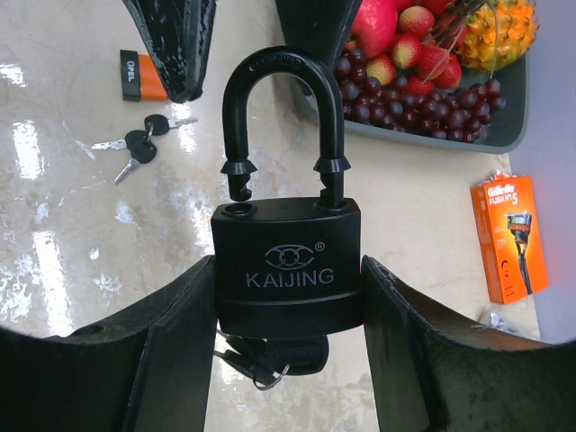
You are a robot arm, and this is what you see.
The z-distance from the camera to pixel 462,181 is 51.7 centimeters.
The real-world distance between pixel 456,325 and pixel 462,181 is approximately 49.4 centimeters.
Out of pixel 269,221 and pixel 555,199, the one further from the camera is pixel 555,199.
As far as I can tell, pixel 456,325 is 7.7 centimeters from the camera.
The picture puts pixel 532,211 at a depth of 53.7 centimeters.
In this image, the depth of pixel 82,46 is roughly 34.2 centimeters.
